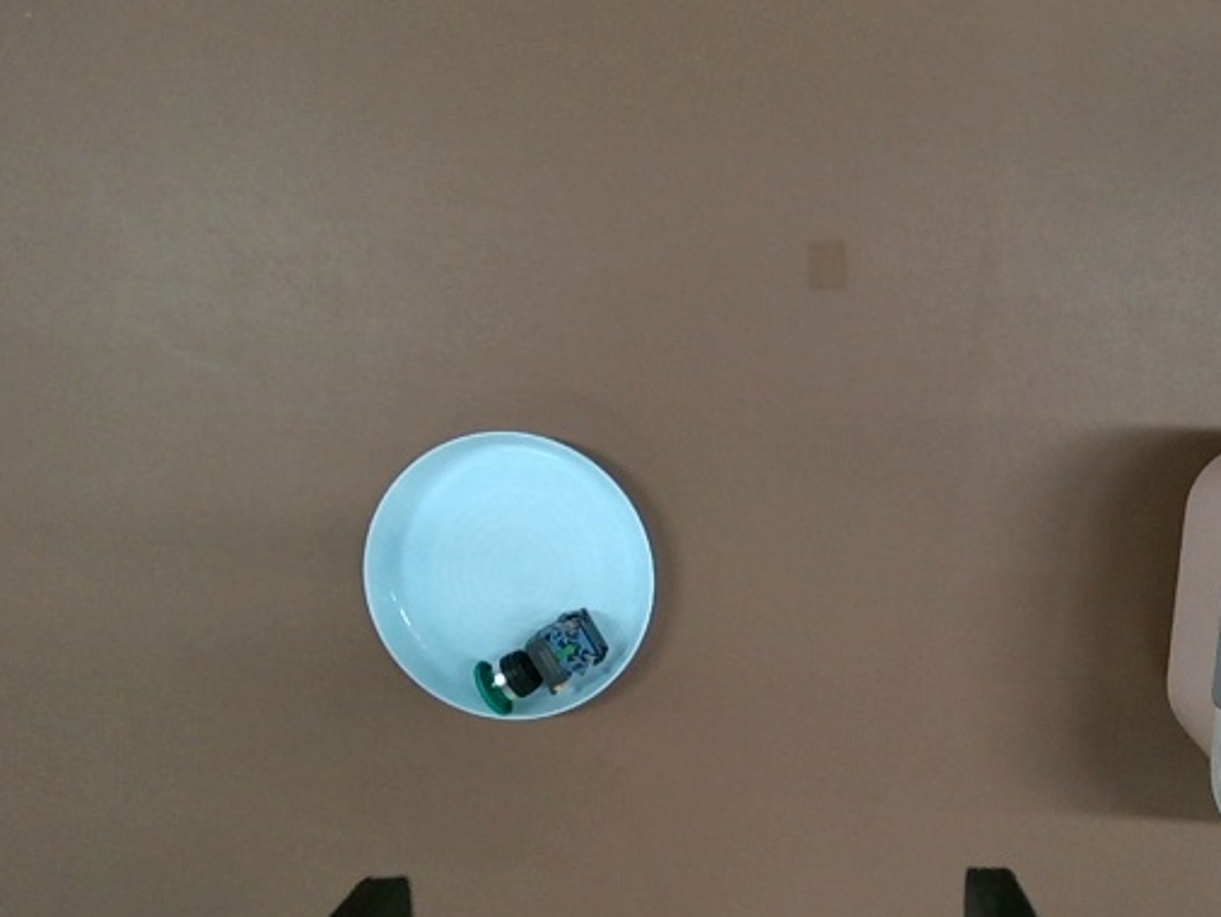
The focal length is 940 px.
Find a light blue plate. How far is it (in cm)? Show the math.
Position in the image: (500, 534)
Opposite edges: (365, 575), (652, 575)
Apparent size = 652 - 365 = 287 px
Real size ≈ 18.5 cm
Depth = focal length * real size / apparent size = 940 * 18.5 / 287 = 60.6 cm
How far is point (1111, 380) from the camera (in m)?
0.58
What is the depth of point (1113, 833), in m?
0.63
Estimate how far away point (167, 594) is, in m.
0.62
